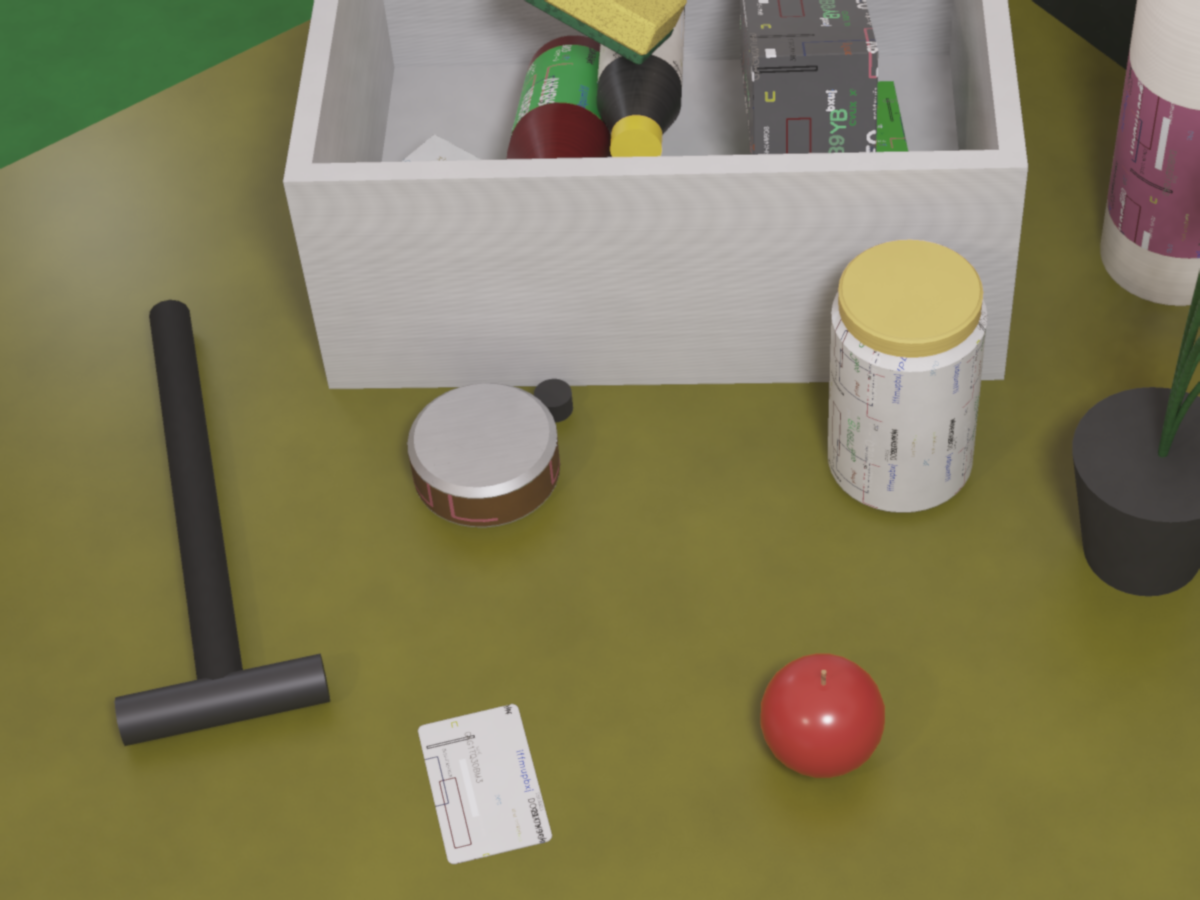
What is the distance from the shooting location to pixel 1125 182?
1.357m

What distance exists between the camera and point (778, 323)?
1.338 meters

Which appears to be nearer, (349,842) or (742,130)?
(349,842)

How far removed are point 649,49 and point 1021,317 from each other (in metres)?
0.275

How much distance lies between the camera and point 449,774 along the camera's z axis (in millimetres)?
1215

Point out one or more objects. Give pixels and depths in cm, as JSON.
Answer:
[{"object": "hammer", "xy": [205, 574], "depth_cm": 127.8}, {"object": "card", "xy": [484, 784], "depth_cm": 121.0}]

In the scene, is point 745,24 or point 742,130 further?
point 742,130

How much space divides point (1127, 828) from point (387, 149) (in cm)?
66.0

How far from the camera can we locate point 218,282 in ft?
4.782

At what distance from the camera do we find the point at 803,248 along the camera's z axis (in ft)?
4.235

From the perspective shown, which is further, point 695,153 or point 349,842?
point 695,153

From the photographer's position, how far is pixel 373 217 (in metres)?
1.283

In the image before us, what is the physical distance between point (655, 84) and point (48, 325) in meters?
0.405

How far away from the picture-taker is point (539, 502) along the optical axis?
1320 millimetres

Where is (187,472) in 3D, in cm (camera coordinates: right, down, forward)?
(-23.5, 1.3, 132.6)

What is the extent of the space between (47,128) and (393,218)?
1604 mm

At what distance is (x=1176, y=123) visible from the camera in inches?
50.97

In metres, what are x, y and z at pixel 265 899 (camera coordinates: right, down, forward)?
(-0.169, 0.227, 1.175)
